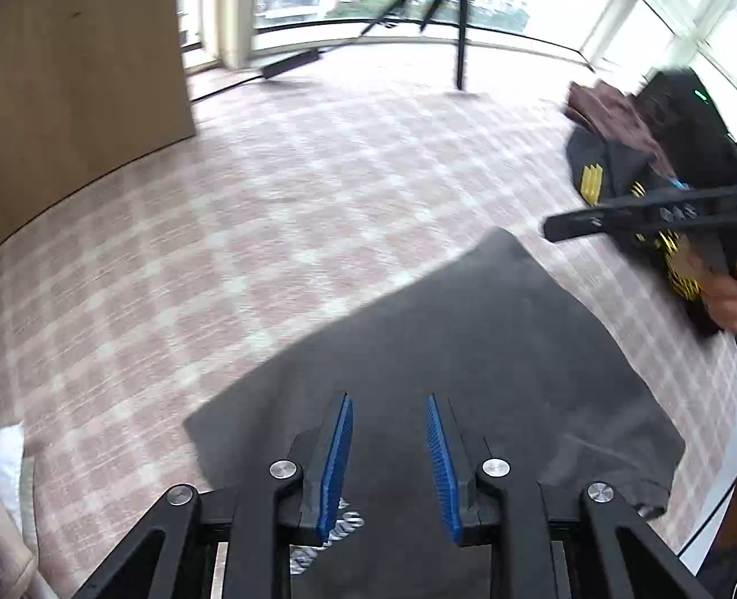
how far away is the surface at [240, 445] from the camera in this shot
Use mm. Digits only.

157

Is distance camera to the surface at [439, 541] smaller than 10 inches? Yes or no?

Yes.

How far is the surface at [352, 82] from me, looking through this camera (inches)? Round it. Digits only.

14

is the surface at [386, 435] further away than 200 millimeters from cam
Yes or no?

No.

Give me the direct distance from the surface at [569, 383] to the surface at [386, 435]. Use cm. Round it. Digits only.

13

